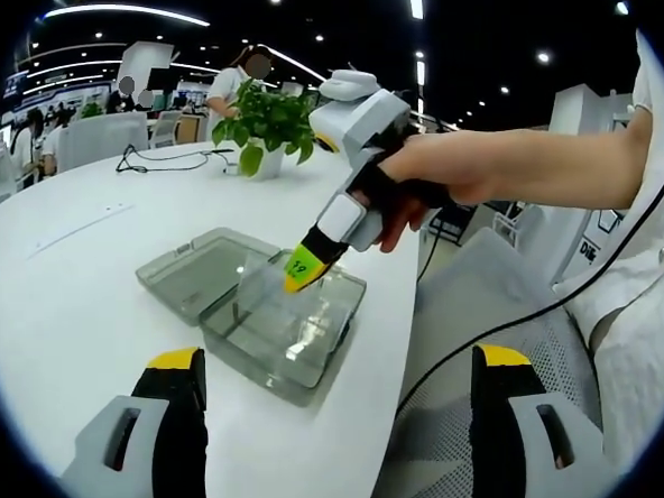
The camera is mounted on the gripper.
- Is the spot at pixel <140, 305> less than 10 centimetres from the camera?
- no
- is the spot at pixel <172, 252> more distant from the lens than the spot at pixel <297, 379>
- yes
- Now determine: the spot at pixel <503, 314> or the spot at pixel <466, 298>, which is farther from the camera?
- the spot at pixel <466, 298>
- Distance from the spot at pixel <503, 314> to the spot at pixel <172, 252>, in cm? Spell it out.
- thirty-nine centimetres
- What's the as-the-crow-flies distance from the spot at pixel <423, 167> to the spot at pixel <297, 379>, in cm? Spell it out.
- twenty centimetres
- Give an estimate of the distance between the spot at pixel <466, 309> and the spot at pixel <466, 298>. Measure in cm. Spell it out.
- two centimetres
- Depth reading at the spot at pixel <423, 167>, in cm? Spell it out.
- fourteen centimetres
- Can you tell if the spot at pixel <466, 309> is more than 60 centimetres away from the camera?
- no
